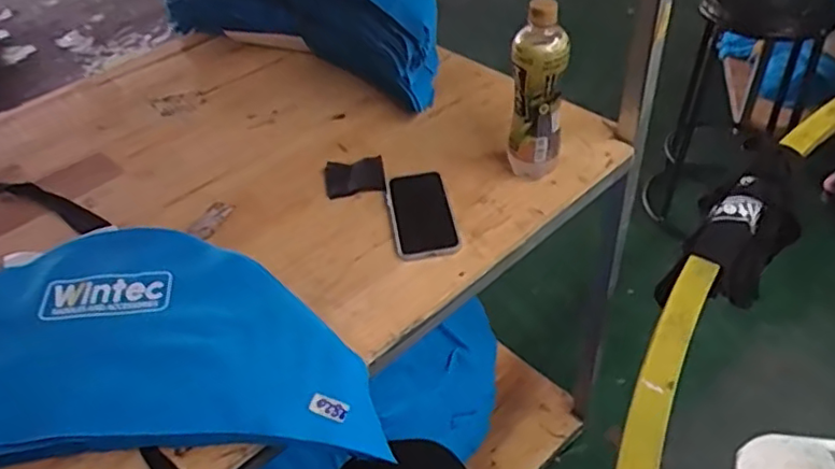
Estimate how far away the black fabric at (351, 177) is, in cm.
85.7
